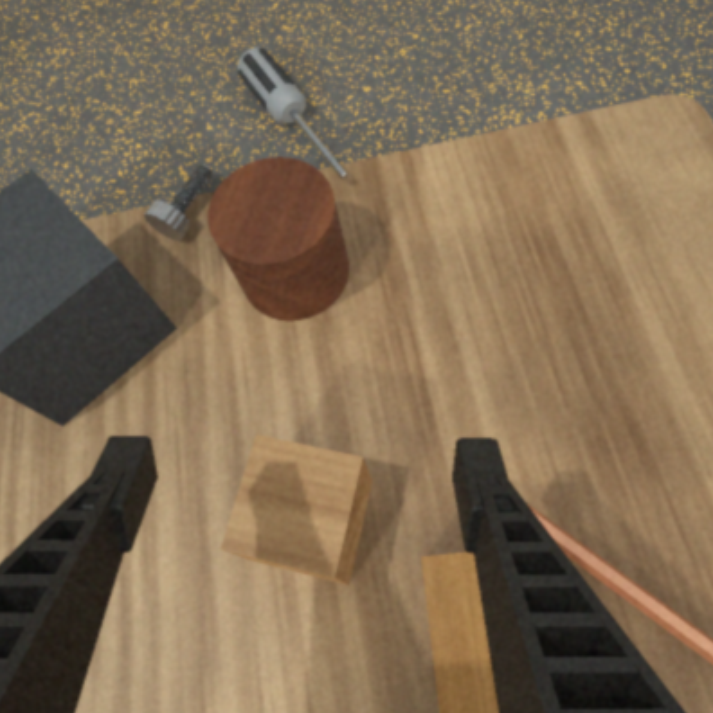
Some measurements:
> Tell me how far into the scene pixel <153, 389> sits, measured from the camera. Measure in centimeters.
26.8cm.
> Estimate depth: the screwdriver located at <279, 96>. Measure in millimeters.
298mm.
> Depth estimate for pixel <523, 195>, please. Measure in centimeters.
28.4cm.
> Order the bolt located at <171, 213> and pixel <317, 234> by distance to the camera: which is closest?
Pixel <317, 234>.
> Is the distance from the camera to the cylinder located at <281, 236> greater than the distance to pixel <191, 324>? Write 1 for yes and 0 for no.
0
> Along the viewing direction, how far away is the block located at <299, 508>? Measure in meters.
0.208m.
